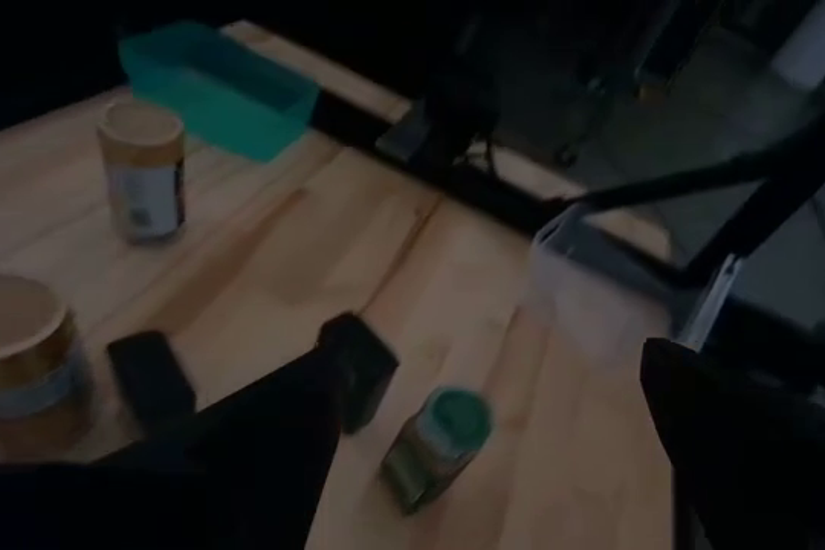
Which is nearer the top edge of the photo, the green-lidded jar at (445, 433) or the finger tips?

the finger tips

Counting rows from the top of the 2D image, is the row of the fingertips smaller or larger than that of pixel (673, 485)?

smaller

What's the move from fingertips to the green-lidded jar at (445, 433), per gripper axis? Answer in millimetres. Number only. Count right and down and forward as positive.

(-16, 132, 151)

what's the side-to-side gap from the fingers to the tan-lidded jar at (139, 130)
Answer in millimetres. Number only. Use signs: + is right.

-254

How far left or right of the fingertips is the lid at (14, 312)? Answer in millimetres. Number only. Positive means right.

-240

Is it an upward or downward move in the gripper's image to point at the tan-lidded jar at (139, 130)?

up

